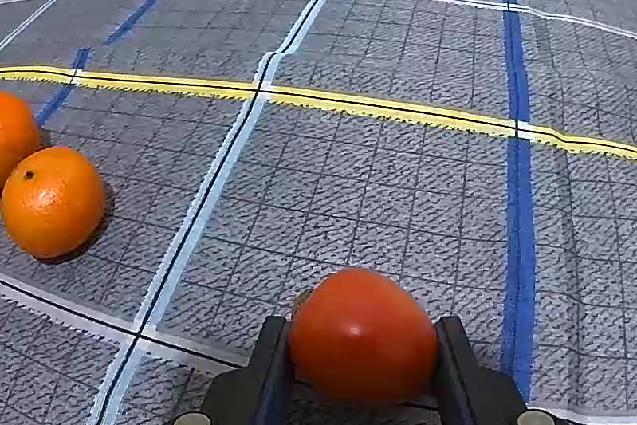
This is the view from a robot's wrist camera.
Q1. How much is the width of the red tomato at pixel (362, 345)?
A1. Probably around 3.4 centimetres.

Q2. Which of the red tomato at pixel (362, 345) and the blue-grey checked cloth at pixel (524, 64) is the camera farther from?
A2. The blue-grey checked cloth, it's more distant.

